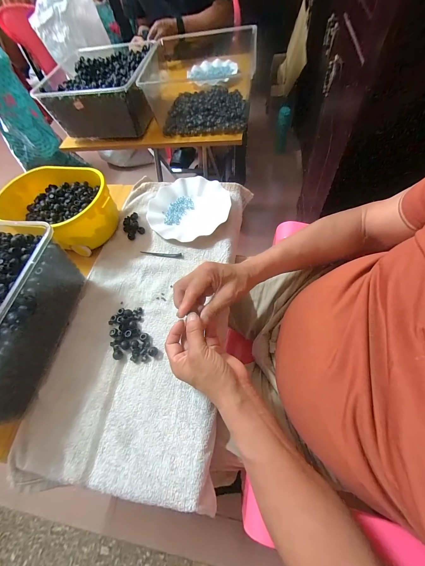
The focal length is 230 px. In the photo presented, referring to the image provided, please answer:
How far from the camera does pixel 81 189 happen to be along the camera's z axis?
491 mm

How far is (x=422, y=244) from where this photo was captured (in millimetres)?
232

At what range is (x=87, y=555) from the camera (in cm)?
65.1

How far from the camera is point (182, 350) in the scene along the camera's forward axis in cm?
33.9

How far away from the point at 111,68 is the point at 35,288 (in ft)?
2.59

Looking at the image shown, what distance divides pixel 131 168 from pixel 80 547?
1.74m

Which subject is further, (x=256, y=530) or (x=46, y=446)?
(x=46, y=446)

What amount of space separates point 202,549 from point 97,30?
6.309 ft

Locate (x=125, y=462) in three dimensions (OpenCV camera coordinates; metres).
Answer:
(-0.121, 0.250, 0.319)

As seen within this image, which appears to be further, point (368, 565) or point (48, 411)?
point (48, 411)

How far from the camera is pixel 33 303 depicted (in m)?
0.35

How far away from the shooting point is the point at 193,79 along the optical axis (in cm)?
81.9

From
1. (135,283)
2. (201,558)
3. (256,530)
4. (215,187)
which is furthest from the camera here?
(201,558)

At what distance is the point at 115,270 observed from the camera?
47.4 centimetres

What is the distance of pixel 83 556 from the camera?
650 mm

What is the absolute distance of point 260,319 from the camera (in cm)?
47.4

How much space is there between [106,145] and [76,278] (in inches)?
20.41

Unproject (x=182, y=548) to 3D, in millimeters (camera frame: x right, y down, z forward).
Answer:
(-82, 738, 638)

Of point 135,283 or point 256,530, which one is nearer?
point 256,530

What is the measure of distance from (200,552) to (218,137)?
3.881 ft

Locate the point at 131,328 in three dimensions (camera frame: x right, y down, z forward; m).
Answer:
(-0.144, 0.080, 0.407)

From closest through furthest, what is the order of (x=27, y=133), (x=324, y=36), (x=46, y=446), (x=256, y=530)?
(x=256, y=530)
(x=46, y=446)
(x=324, y=36)
(x=27, y=133)

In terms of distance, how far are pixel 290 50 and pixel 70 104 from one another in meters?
1.30
